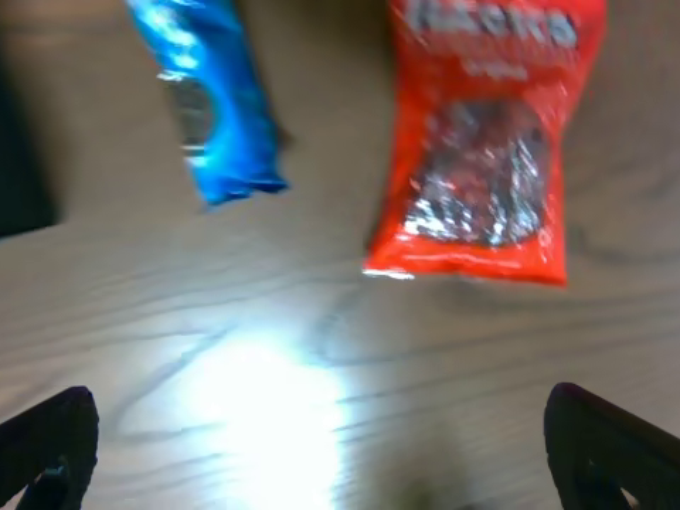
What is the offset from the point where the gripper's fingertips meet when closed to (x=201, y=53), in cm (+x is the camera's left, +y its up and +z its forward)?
(5.7, 12.7, 11.0)

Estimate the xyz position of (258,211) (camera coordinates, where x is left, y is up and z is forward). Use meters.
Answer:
(0.047, 0.025, 0.263)

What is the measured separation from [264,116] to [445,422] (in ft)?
0.707

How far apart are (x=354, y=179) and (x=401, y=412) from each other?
0.149 meters

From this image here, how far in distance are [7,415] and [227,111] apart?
234 millimetres

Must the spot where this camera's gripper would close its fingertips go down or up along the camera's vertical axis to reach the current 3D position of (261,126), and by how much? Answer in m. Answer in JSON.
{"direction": "up", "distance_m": 0.098}

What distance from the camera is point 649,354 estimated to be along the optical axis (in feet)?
0.981

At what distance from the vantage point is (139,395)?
0.905 ft

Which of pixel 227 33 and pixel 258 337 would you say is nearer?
pixel 227 33

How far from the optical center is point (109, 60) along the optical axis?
0.241m

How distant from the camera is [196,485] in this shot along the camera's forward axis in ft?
0.950

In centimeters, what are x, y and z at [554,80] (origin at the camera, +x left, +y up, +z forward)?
(-10.7, 8.8, 23.5)

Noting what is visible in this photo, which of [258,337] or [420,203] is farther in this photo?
[258,337]

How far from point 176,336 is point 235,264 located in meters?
0.058

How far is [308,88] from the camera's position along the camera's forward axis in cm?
25.3

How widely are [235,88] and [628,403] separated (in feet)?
0.999

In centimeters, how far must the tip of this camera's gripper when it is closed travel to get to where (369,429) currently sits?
21.3

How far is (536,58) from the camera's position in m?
0.232

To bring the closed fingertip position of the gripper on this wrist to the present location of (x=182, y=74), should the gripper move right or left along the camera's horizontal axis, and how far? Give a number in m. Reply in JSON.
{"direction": "left", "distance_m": 0.068}

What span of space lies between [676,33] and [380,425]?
0.284 meters

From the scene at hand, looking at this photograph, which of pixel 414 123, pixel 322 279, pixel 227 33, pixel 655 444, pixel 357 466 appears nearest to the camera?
pixel 655 444

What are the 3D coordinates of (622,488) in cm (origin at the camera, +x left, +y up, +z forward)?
(-4.4, -3.7, 7.5)

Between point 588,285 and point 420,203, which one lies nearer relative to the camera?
point 420,203

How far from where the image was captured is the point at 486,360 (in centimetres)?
29.0

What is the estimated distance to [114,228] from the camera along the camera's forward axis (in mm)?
257

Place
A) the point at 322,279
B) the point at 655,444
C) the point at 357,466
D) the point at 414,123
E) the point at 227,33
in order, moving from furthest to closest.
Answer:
1. the point at 357,466
2. the point at 322,279
3. the point at 414,123
4. the point at 227,33
5. the point at 655,444

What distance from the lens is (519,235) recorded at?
0.250m
